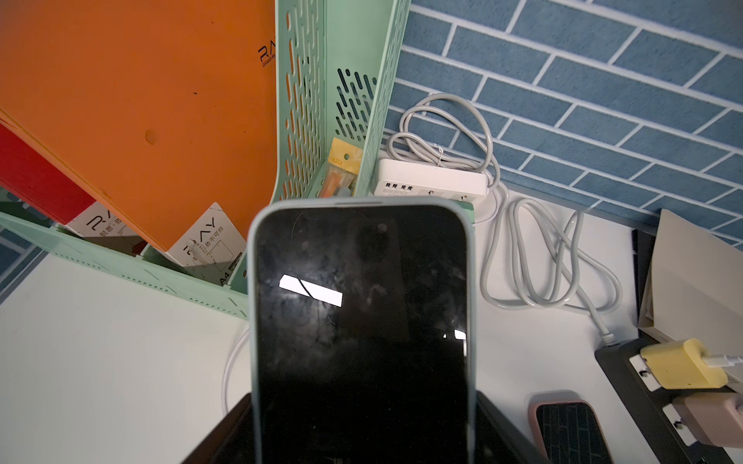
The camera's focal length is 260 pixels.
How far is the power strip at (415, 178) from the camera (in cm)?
37.8
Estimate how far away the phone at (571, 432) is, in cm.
28.7
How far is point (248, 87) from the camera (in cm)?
24.5
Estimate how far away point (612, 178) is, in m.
0.417
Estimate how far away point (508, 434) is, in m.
0.071
